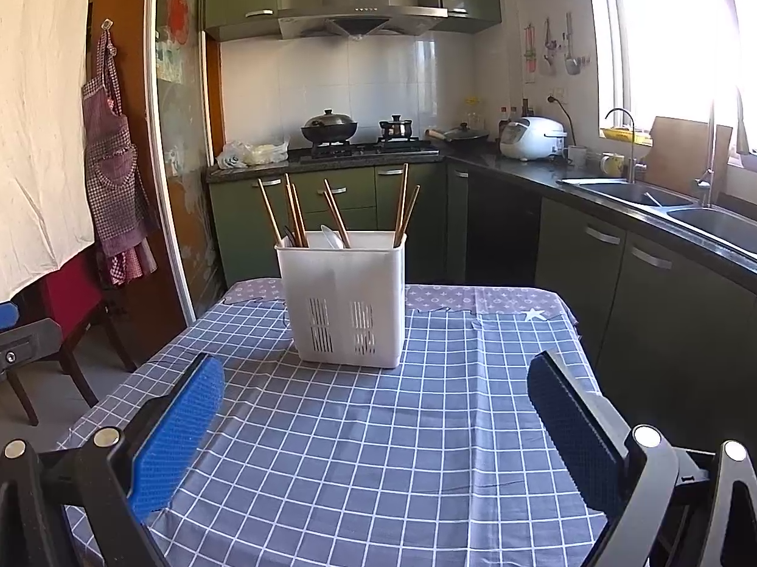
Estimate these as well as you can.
In reality, the white plastic basket is 14.0 centimeters wide.
Measured from the camera, the white plastic basket is 41.9 centimeters away.
